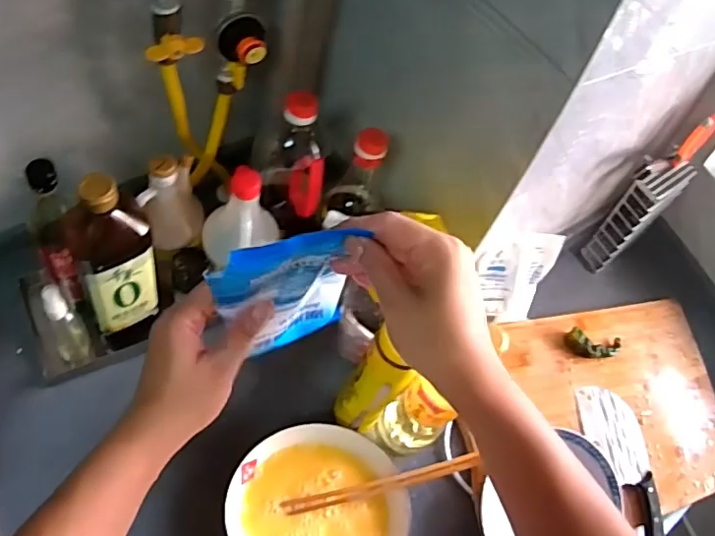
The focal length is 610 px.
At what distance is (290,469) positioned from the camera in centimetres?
65.8

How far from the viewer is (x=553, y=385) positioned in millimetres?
798

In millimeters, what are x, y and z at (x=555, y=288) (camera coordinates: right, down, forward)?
(325, 32, 954)

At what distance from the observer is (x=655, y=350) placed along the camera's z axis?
0.882 metres

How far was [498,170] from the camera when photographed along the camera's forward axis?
630 mm

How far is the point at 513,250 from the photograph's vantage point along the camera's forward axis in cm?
76.9

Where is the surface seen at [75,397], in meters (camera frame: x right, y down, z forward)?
(-0.355, 0.168, 0.701)

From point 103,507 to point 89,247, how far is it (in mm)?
297

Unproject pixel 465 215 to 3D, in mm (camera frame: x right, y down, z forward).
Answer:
(127, -60, 697)

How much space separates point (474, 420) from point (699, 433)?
2.250 ft

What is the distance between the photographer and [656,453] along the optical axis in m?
0.790

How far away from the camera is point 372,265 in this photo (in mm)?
391

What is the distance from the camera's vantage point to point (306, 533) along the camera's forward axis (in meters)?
0.631

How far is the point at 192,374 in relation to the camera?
1.261 ft
